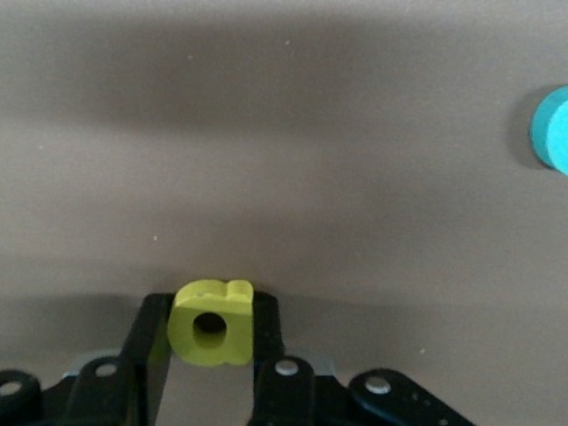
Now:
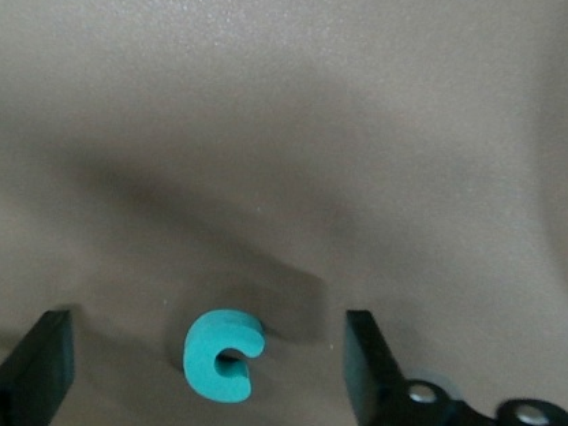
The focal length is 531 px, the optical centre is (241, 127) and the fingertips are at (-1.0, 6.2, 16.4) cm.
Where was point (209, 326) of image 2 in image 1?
[562, 103]
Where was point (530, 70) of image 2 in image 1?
out of view
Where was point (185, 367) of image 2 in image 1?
[550, 153]
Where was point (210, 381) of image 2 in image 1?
out of view
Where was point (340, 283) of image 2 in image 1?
out of view
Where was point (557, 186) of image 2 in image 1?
out of view
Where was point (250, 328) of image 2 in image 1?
out of view
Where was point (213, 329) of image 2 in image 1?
out of view
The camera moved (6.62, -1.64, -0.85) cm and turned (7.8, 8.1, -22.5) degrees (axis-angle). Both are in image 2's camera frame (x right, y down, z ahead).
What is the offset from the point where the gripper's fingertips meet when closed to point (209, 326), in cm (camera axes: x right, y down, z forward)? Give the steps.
In image 1: (562, 103)
Lens distortion: small
With the camera's turn undone = (562, 103) rotated by (-7.8, -8.1, 22.5) degrees = (445, 277)
Shift in x = 445 - 209 = 236 px
Pixels from centre = 445 - 241 = 204 px
Depth = (focal length * move right - pixels from centre * move ahead) / shift = (531 * 6.62 - 204 * (-0.85)) / 236 = (3515.22 - (-173.4)) / 236 = 3688.62 / 236 = 15.6 cm
Right of the camera = (x - centre x) * depth / focal length = (209 - 241) * 15.6 / 531 = -0.9 cm
Down from the camera = (y - centre y) * depth / focal length = (326 - 127) * 15.6 / 531 = 5.8 cm
Offset = (right, down, depth) - fingertips = (-0.9, 5.8, 15.6) - (-1.0, 6.2, 16.4) = (0.1, -0.4, -0.8) cm
Between the fingers? yes
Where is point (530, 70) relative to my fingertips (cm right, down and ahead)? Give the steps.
In image 1: out of view, so can't triangulate
Depth ≈ 15.6 cm
Right of the camera = (x - centre x) * depth / focal length = (530 - 241) * 15.6 / 531 = 8.5 cm
Down from the camera = (y - centre y) * depth / focal length = (70 - 127) * 15.6 / 531 = -1.7 cm
Offset = (right, down, depth) - fingertips = (8.5, -1.7, 15.6) - (-1.0, 6.2, 16.4) = (9.5, -7.9, -0.8) cm
Between the fingers? no
